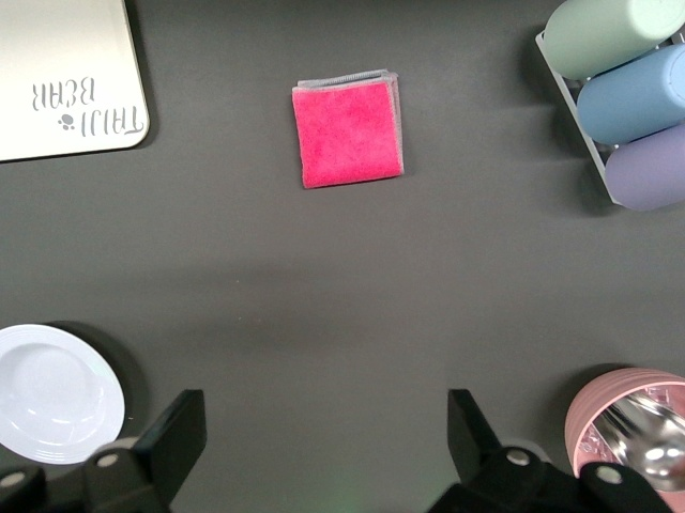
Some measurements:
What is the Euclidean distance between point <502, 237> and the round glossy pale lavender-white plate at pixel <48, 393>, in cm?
Approximately 67.7 centimeters

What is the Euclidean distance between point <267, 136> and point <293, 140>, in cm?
Approximately 3.3 centimeters

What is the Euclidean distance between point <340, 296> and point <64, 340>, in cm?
Approximately 38.2 centimeters

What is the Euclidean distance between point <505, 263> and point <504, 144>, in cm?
Approximately 14.9 centimeters

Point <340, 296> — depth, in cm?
Approximately 55.3 centimeters

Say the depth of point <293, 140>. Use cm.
Approximately 50.5 centimeters

